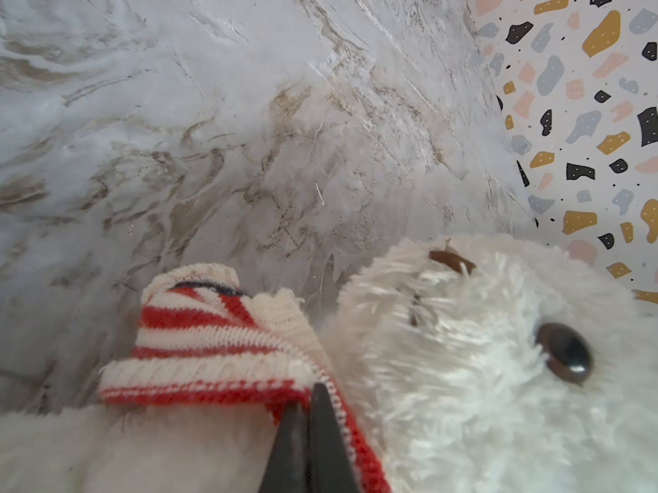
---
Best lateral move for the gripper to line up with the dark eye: right.
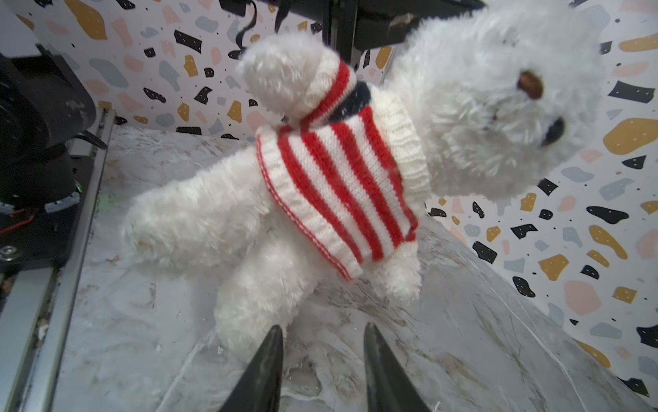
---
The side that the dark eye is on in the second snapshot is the right.
